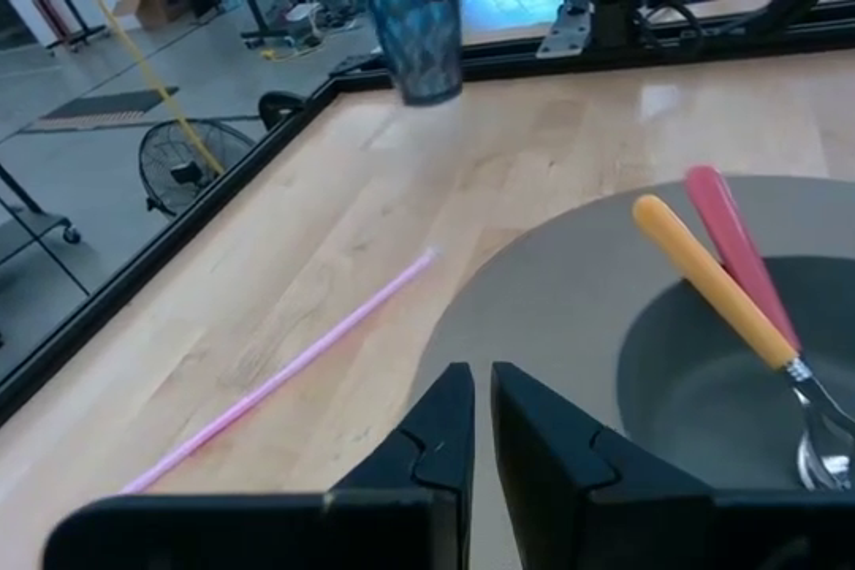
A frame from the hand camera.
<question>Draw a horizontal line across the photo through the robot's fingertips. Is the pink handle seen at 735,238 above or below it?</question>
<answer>Above.</answer>
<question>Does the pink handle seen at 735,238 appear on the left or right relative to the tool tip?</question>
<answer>Right.</answer>
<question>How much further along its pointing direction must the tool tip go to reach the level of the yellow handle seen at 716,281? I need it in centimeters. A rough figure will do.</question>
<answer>12 centimeters.</answer>
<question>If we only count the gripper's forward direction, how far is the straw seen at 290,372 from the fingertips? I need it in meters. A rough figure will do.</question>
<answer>0.21 meters.</answer>
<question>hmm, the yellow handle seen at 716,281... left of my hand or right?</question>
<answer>Right.</answer>
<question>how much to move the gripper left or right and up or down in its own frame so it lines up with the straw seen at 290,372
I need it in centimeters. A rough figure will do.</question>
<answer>10 centimeters to the left, 12 centimeters down.</answer>
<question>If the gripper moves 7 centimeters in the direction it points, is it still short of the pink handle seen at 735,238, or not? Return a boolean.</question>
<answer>True</answer>
